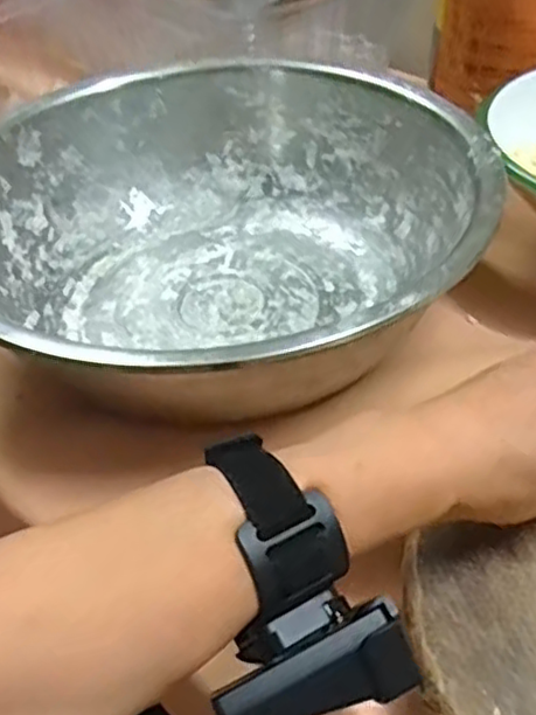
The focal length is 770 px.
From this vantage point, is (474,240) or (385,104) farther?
(385,104)

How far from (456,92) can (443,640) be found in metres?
0.49

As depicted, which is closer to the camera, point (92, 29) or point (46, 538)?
point (46, 538)

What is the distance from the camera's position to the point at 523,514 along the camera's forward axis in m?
0.30

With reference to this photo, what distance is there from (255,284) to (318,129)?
13.6 cm

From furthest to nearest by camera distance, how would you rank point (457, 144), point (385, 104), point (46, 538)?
point (385, 104)
point (457, 144)
point (46, 538)

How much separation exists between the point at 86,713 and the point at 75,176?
0.45m

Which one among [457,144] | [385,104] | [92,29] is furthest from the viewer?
[92,29]

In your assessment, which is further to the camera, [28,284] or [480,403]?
[28,284]

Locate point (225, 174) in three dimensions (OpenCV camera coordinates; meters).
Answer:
(-0.034, -0.147, 0.629)

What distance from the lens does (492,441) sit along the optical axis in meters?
0.29

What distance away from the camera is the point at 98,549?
0.23m

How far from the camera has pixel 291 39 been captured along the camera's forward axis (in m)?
0.69

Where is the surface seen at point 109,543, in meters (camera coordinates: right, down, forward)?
(-0.048, 0.057, 0.231)

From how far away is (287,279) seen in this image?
56.3cm

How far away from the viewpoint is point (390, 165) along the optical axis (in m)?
0.57

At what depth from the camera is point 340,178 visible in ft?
1.98

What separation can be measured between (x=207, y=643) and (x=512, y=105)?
44.4 centimetres

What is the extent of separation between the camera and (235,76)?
1.962 feet

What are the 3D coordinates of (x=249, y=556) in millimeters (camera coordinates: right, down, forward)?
(-6, 65, 247)

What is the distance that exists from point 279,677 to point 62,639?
3.32 inches

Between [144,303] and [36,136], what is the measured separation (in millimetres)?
143

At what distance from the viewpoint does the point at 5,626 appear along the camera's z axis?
21.1 centimetres
